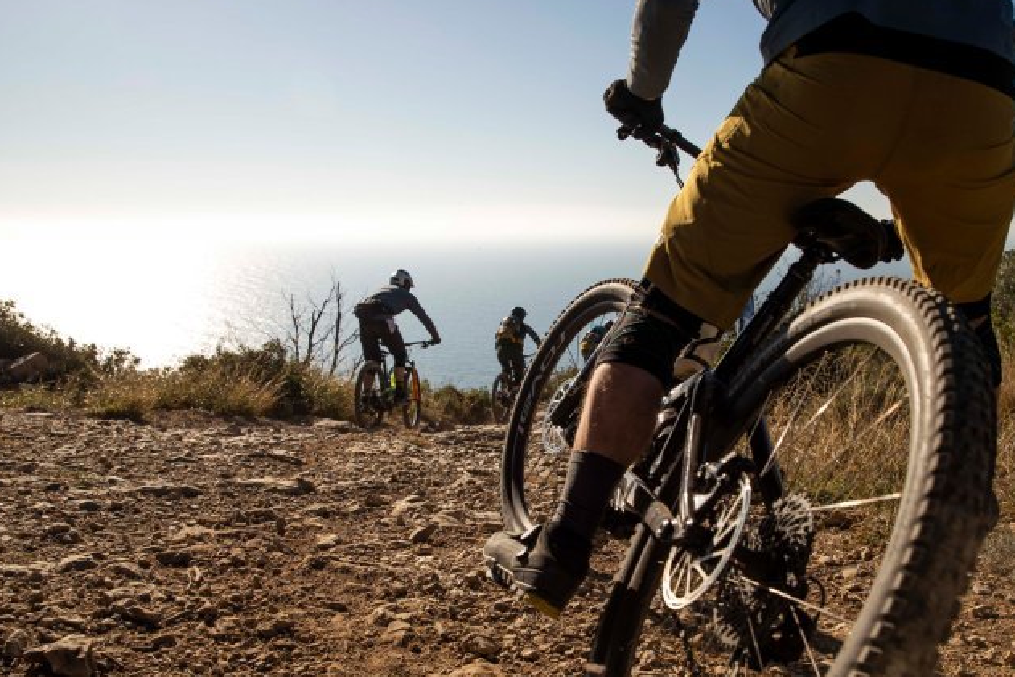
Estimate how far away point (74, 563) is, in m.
2.82
